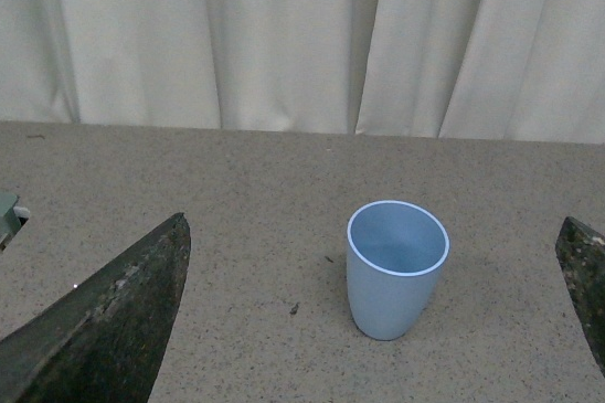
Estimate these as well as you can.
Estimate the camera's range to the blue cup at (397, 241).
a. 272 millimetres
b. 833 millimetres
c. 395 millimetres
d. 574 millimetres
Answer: c
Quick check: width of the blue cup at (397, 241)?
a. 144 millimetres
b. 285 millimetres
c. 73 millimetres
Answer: c
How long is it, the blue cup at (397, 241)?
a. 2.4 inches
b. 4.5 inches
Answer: b
